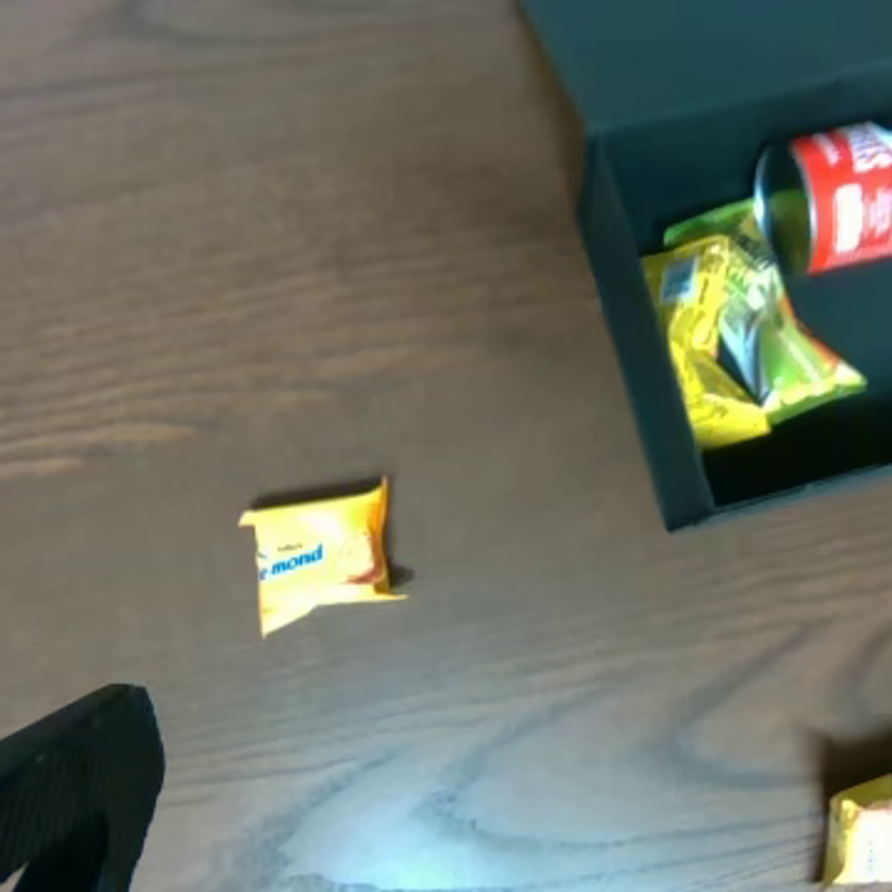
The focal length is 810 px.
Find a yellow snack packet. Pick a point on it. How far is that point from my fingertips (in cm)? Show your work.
Where the fingertips would meet: pixel (513, 732), depth ≈ 9.5 cm
Yellow snack packet: pixel (320, 536), depth ≈ 38.3 cm
Ahead = object depth - fingertip depth = 38.3 - 9.5 = 28.8 cm
Right of the fingertips ≈ -9.5 cm
Down from the fingertips ≈ 0.9 cm
Total distance = sqrt(ahead^2 + right^2 + down^2) = sqrt(28.8^2 + (-9.5)^2 + 0.9^2) = 30.3 cm
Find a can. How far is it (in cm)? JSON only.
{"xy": [875, 189], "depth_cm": 37.0}
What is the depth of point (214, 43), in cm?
45.8
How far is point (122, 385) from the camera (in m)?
0.422
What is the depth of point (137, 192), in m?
0.442
